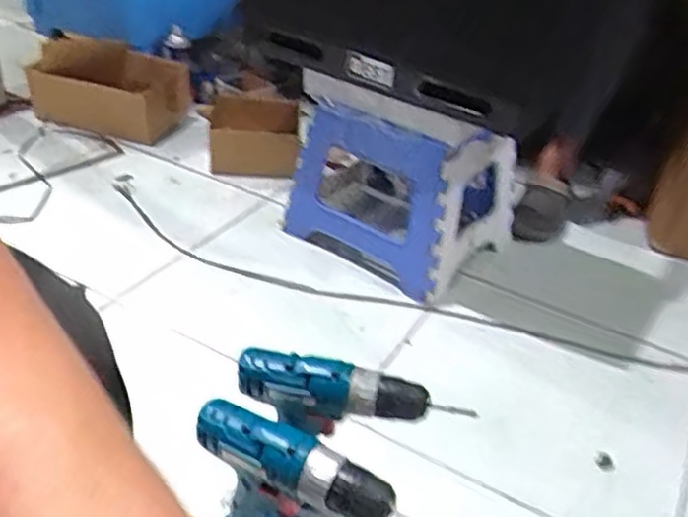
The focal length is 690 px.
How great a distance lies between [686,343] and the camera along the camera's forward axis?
107.8cm

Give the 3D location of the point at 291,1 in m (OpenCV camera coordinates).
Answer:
(-0.077, -0.377, 1.011)

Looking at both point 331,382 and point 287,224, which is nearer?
point 331,382

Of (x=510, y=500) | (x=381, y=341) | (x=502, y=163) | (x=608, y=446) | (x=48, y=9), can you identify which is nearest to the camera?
(x=510, y=500)

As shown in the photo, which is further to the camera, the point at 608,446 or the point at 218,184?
the point at 218,184

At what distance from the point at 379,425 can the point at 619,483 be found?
0.990ft

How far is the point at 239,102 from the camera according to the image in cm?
155.4

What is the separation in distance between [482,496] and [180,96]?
1.129 metres

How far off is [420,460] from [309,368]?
26.5 cm

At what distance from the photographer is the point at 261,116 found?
149.3 centimetres

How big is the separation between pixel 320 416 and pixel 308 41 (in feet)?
1.947

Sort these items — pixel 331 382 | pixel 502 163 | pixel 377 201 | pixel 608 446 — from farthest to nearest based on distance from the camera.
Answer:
pixel 377 201, pixel 502 163, pixel 608 446, pixel 331 382

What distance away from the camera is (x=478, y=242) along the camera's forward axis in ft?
4.170

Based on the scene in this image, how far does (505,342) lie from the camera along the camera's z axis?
3.459 ft

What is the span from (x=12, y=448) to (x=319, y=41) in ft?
3.049

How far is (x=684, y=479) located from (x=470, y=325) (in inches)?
13.91

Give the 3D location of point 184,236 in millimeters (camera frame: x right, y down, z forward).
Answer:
(-276, -38, 1193)

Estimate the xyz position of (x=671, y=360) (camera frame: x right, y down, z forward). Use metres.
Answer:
(0.502, 0.156, 1.055)

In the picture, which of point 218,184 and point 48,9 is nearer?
point 218,184

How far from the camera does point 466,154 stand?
1058 millimetres

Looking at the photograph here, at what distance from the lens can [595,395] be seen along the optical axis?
97.4 cm

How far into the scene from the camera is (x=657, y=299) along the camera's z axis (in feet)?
3.869

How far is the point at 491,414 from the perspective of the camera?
909mm
